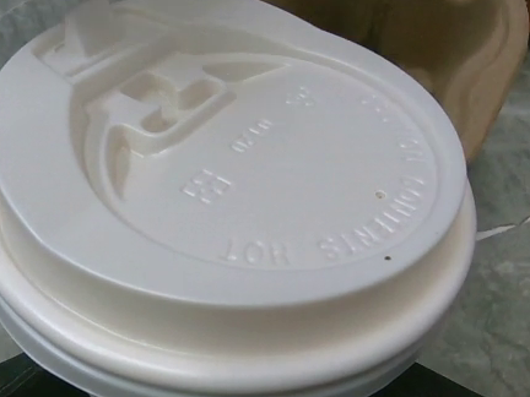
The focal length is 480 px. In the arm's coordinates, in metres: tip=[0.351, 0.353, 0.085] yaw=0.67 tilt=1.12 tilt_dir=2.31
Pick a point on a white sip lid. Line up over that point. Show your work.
White sip lid: at (222, 208)
Going straight down, the gripper lands at: (218, 327)
Offset right in the picture: about 0.015 m
Offset up in the picture: about 0.008 m
Picture right, in the arm's axes = (cos(yaw), sin(yaw)) = (cos(0.67), sin(0.67)) = (0.784, 0.621)
Picture up, in the arm's axes = (-sin(yaw), cos(yaw)) = (-0.621, 0.784)
Move = offset right * picture right + offset up * picture up = 0.015 * (0.784, 0.621) + 0.008 * (-0.621, 0.784) = (0.007, 0.016) m
Goal = tip + move = (0.351, 0.353) + (0.007, 0.016) = (0.358, 0.369) m
Distance to move = sqrt(0.007^2 + 0.016^2) = 0.017 m
Lined up before moving (within 0.02 m)? 0.017 < 0.02, so yes
